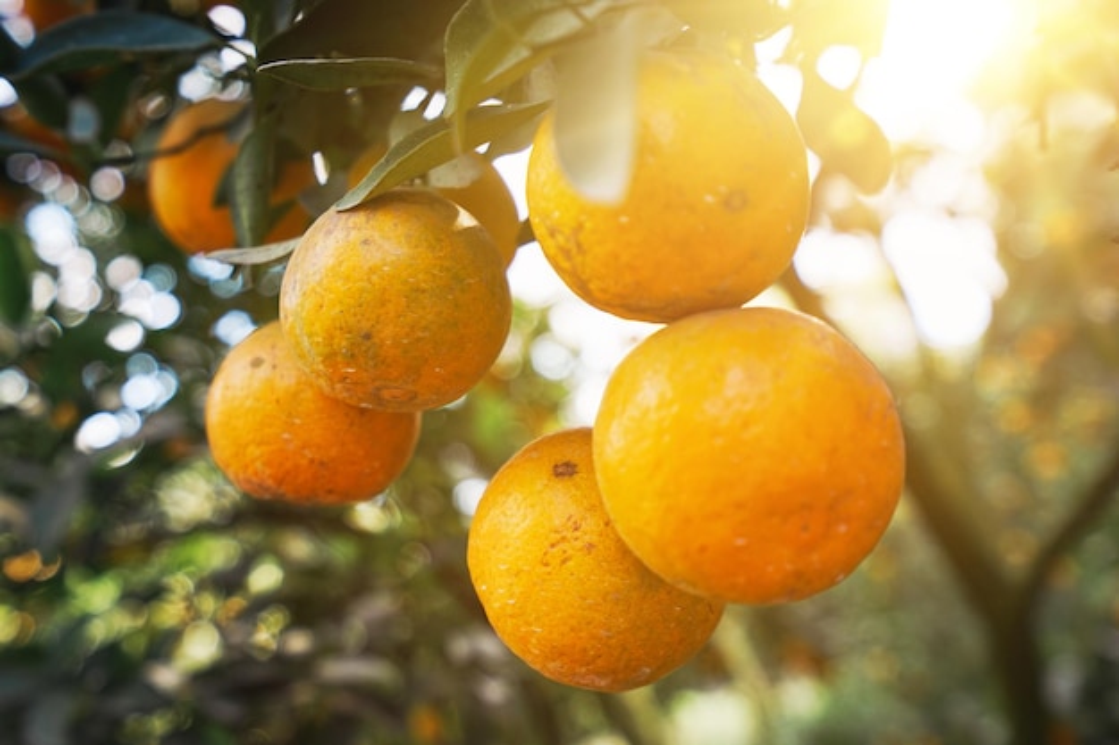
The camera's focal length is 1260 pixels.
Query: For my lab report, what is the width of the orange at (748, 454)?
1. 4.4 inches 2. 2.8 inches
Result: 2
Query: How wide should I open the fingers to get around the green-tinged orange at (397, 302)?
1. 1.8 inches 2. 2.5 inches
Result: 2
